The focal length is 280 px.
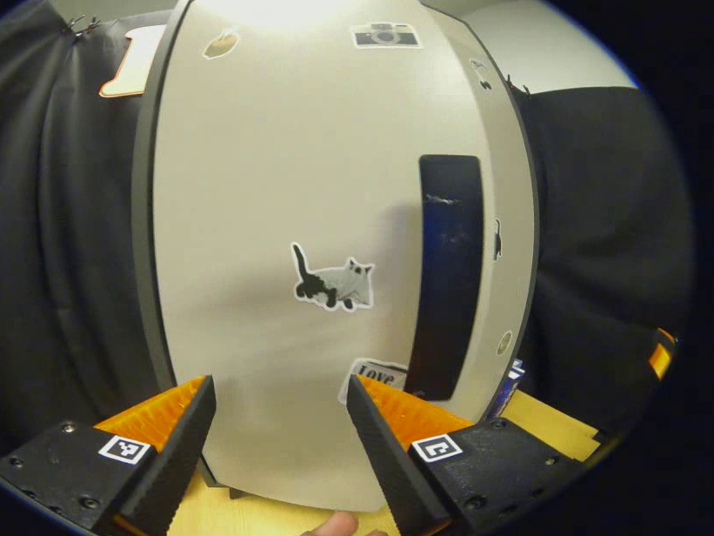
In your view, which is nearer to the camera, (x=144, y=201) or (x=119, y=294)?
(x=144, y=201)

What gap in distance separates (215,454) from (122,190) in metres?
0.589

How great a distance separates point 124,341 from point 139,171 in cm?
53.8

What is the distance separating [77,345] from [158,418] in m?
0.584

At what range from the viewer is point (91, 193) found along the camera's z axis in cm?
36.9

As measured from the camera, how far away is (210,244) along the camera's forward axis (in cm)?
18.1

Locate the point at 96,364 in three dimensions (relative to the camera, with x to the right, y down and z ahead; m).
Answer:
(-0.563, 0.268, 0.386)

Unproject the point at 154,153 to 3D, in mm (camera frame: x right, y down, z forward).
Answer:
(-153, -105, 158)

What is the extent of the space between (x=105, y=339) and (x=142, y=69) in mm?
750

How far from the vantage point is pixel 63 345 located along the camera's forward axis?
1.011ft

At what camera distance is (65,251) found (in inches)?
13.27

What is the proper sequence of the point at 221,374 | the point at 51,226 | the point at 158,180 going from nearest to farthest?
the point at 158,180, the point at 221,374, the point at 51,226

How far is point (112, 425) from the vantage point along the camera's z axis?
58mm

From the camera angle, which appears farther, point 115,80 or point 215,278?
point 115,80

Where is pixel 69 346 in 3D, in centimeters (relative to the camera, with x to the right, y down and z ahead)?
(-57.9, 20.7, 32.2)

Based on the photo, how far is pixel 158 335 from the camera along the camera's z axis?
0.602 ft

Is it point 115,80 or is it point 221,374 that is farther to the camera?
point 115,80

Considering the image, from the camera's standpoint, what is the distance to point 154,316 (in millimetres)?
180

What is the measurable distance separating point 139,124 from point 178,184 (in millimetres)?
84

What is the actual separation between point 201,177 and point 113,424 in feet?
0.615

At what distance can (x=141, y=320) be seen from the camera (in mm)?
473

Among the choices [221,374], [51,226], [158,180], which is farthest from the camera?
[51,226]

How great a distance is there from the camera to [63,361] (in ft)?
0.971
